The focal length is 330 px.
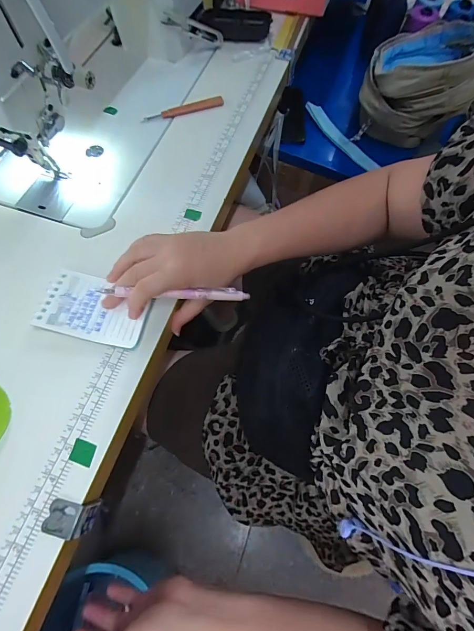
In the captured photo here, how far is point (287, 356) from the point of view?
335 millimetres

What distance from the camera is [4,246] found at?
0.463 metres

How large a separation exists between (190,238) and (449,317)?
243 millimetres

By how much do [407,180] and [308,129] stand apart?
1.394 feet

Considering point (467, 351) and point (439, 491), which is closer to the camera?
point (439, 491)

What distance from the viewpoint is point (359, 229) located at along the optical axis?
0.376 metres

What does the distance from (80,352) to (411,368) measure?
30.7 cm

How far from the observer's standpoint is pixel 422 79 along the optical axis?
49.9 cm

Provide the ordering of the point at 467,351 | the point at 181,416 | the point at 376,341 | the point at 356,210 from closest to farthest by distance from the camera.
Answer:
1. the point at 467,351
2. the point at 376,341
3. the point at 356,210
4. the point at 181,416

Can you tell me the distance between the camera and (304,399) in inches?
13.02

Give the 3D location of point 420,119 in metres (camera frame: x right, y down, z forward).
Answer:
(0.335, -0.357, 0.571)

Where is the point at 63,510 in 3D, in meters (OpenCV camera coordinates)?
(-0.144, 0.162, 0.298)

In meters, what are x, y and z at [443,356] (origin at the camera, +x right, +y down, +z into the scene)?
(0.141, 0.027, 0.225)

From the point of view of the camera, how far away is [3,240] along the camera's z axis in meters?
0.460

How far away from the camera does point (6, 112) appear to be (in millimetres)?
302

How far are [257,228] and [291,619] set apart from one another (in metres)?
0.381

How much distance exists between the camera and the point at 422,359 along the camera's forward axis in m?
0.235

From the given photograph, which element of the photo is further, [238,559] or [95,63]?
[238,559]

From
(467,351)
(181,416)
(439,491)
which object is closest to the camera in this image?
(439,491)

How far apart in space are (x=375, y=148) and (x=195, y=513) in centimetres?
103.3

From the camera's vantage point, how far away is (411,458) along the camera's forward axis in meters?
0.211

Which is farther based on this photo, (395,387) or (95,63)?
(95,63)

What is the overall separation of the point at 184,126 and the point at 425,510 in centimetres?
50.7
